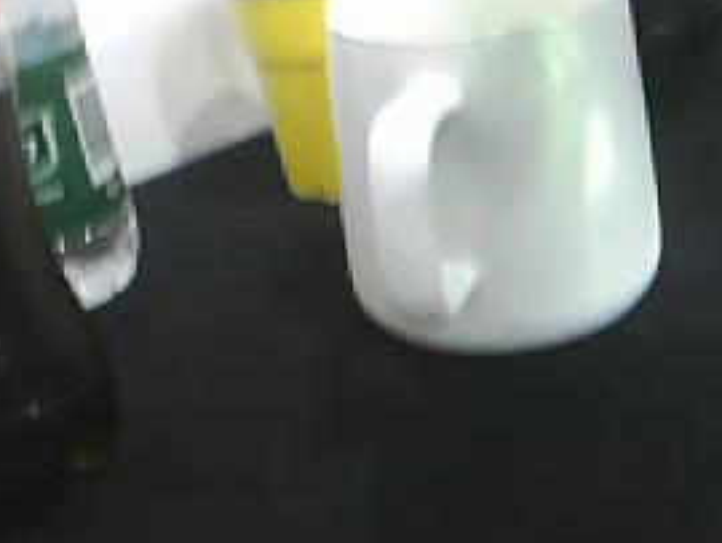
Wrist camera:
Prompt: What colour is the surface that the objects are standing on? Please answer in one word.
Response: Black

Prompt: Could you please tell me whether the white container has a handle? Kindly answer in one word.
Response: Yes

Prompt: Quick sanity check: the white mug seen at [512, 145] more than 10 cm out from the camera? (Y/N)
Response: Y

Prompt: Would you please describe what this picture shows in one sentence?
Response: A white mug-like container with a handle stands on a black surface, with a yellow container behind it and a green-labelled bottle and a dark brown object to the left.

